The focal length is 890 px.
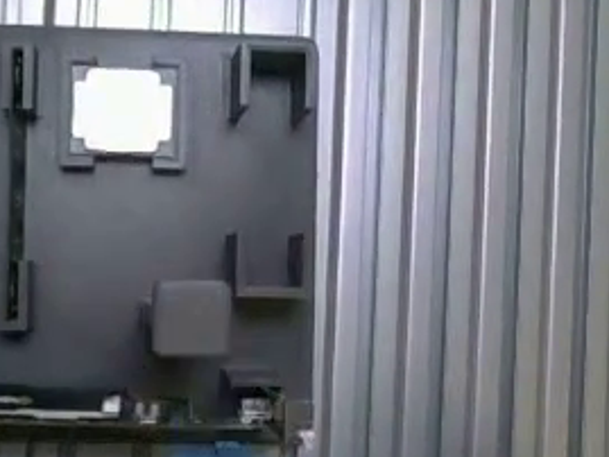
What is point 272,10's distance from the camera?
492mm

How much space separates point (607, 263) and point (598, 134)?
7.1 centimetres

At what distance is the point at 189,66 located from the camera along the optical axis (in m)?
0.471

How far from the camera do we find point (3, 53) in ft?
1.408

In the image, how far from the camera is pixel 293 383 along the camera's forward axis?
46.8cm

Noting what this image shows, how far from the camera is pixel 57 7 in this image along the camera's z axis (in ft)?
1.532

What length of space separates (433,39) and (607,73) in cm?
10.1

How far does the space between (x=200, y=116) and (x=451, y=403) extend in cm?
20.4

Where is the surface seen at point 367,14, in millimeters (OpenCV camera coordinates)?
(32, -115, 502)

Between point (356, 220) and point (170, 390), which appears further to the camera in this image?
point (356, 220)

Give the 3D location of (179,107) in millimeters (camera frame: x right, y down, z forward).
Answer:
(-65, -62, 460)

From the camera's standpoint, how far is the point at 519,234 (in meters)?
0.510

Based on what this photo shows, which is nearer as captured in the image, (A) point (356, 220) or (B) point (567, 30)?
(A) point (356, 220)

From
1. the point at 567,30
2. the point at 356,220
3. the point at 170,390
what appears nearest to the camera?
the point at 170,390

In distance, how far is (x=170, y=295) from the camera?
1.069 ft

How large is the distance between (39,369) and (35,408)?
6.9cm

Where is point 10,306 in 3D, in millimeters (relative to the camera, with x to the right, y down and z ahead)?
(-145, 38, 424)

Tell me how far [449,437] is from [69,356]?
208 mm

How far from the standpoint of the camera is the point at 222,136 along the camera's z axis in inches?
18.56

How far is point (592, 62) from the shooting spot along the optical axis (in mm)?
530

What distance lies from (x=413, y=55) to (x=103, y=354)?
23.4 cm

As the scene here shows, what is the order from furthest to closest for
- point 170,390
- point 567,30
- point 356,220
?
point 567,30 → point 356,220 → point 170,390
